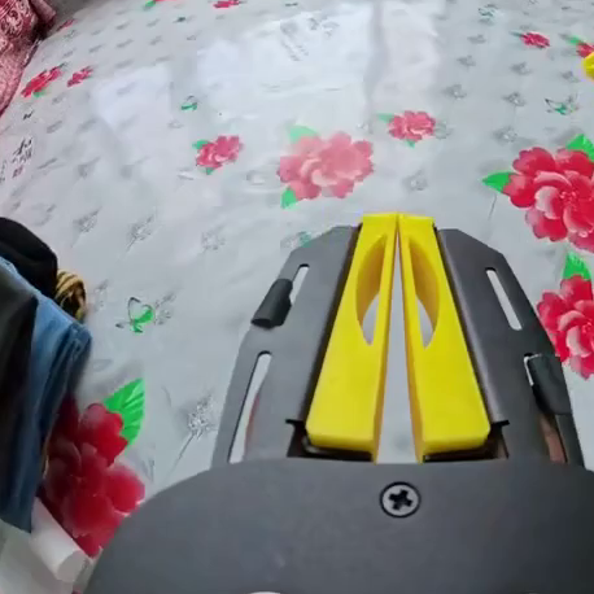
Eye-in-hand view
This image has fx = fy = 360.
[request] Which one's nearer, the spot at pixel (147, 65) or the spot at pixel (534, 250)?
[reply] The spot at pixel (534, 250)
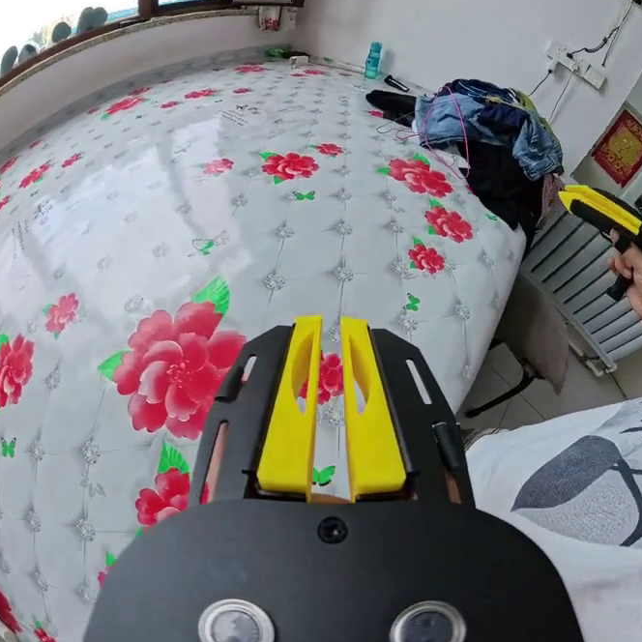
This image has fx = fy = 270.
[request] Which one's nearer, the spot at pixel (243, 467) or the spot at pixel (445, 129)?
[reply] The spot at pixel (243, 467)
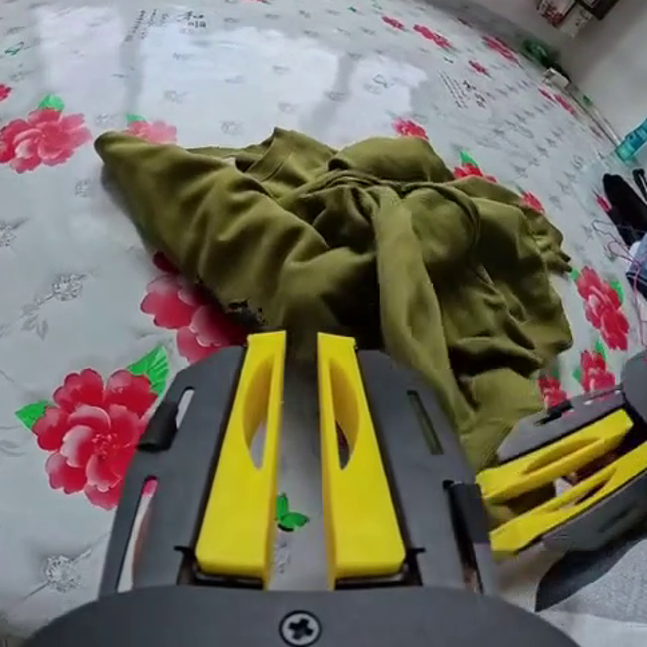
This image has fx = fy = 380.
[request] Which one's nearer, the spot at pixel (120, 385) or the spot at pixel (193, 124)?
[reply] The spot at pixel (120, 385)
